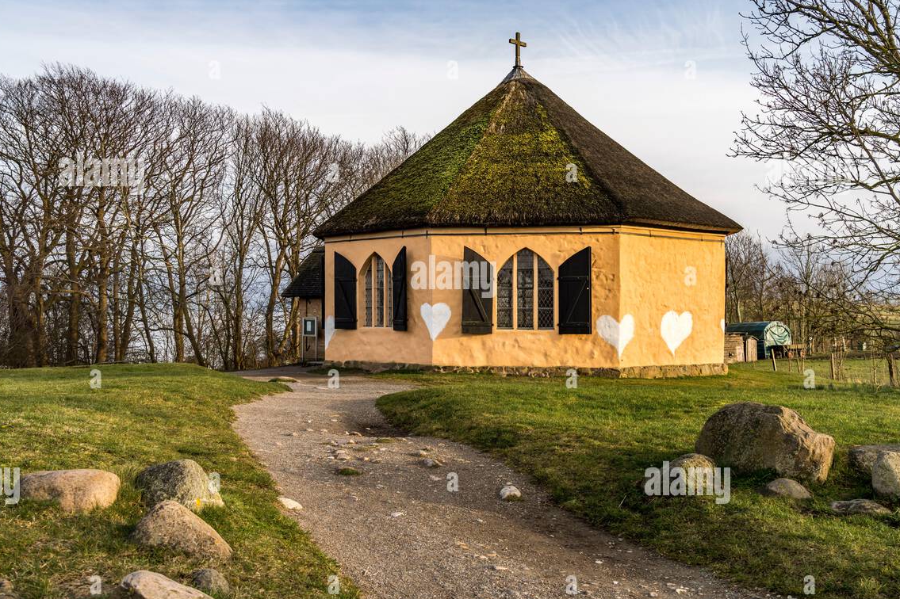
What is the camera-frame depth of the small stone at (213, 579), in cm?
578.1
